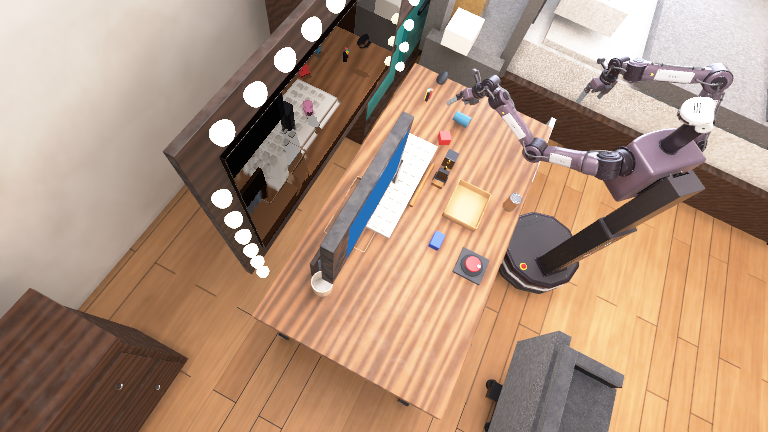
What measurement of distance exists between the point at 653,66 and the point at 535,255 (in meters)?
1.299

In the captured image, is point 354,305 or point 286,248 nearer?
point 354,305

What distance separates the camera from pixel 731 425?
8.261 feet

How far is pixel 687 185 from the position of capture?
61.22 inches

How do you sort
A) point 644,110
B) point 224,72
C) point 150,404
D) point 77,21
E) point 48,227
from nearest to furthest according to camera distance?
point 77,21, point 48,227, point 150,404, point 224,72, point 644,110

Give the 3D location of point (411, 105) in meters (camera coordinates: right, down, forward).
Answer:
(0.157, -0.630, 2.247)

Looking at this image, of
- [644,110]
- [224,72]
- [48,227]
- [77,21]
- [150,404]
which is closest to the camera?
[77,21]

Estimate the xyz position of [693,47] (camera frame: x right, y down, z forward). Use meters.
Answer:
(2.078, -1.131, 2.646)

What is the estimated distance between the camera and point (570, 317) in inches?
105.31

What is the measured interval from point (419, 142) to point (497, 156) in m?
0.447

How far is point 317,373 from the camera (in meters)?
2.337

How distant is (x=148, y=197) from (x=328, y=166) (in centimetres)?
117.5

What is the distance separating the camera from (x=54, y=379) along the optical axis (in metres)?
1.388

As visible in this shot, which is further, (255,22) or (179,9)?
(255,22)

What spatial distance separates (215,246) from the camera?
2567 mm

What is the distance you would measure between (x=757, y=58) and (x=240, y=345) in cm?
388.0

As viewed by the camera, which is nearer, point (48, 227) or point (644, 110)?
point (48, 227)

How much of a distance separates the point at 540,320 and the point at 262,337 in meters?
1.801

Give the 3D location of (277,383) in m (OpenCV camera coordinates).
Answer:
(-0.619, 0.973, 2.289)

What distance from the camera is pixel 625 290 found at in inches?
110.54

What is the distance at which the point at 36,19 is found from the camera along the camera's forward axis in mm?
1406

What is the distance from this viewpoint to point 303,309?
1717 mm

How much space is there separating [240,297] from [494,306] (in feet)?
5.406
